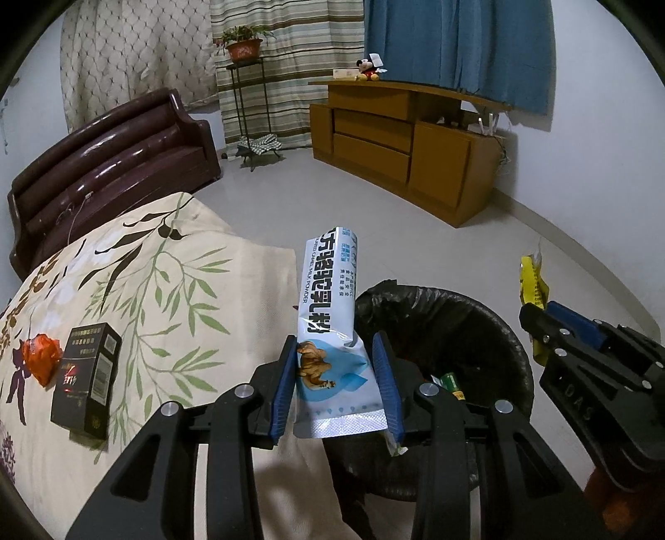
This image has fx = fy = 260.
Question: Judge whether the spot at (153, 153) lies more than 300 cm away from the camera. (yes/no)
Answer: no

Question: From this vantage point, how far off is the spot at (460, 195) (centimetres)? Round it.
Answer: 108 cm

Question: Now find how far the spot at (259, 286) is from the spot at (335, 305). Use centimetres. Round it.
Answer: 9 cm

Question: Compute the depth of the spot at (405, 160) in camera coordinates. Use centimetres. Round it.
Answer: 125 cm

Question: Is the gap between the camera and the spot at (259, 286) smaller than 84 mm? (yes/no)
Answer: no

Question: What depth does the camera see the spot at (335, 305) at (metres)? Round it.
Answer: 0.11 m

